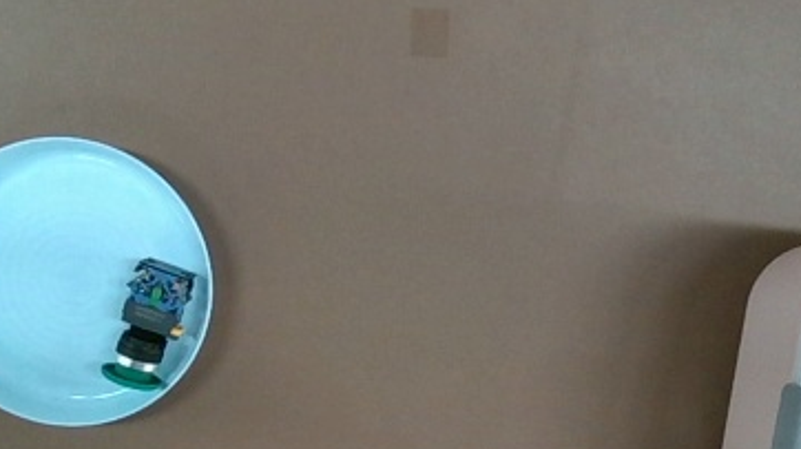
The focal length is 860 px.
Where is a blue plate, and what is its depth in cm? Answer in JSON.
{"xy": [34, 242], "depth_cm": 54.9}
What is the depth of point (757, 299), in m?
0.530
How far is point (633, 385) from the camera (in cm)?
57.2
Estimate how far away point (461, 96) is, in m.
0.542
